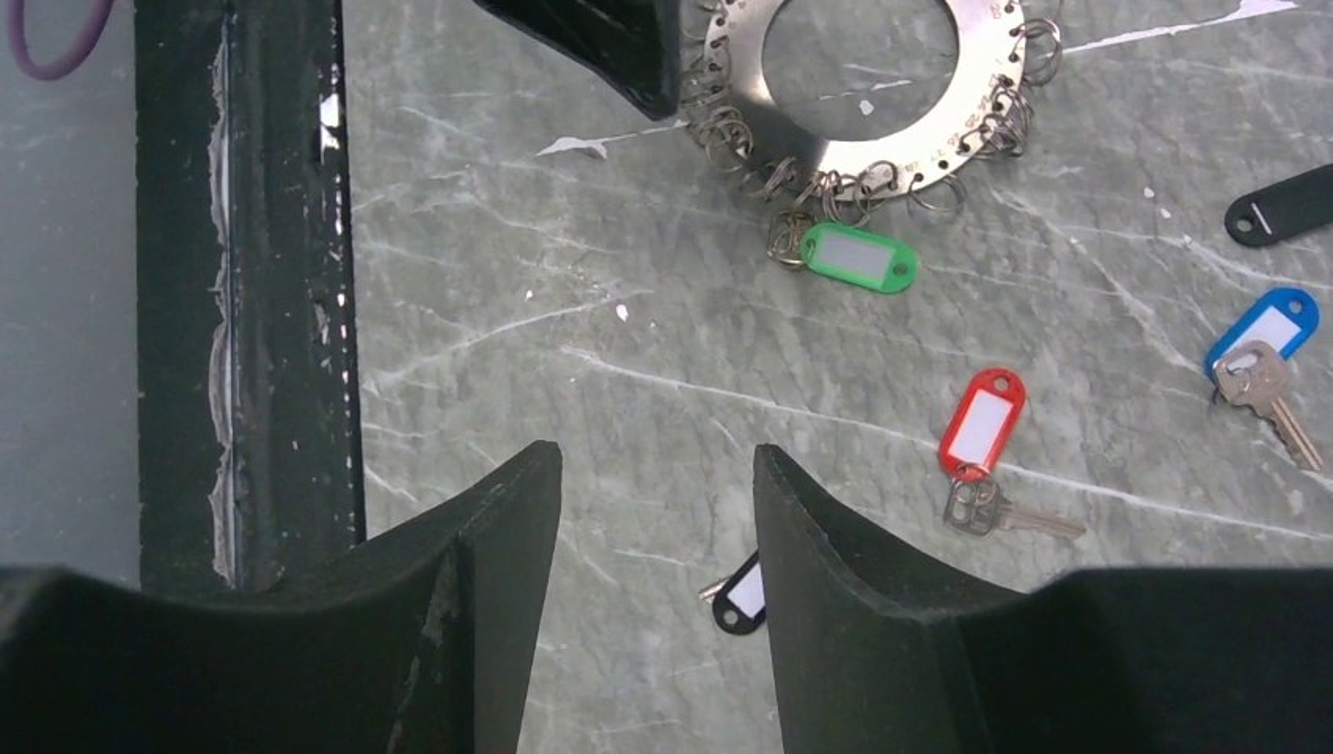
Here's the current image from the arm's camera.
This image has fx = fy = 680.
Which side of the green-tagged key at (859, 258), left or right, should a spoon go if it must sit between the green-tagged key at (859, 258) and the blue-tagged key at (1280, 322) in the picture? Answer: right
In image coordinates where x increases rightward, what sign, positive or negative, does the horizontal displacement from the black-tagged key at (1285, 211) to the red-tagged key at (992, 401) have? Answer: negative
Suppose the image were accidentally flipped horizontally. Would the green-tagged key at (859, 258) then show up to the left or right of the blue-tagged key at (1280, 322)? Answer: right
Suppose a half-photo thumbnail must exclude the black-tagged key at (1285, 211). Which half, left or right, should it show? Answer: left
